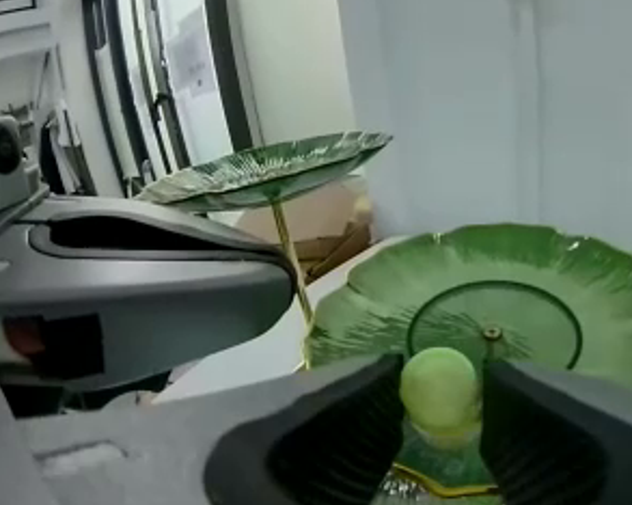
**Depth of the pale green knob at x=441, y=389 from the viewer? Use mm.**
106 mm

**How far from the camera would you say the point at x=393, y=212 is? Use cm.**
69.6 cm

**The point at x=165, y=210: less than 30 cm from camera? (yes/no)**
yes

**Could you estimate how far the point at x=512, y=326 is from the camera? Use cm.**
16.8 cm

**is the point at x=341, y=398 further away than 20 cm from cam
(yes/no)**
no

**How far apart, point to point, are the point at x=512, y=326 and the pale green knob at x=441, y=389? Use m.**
0.094 m

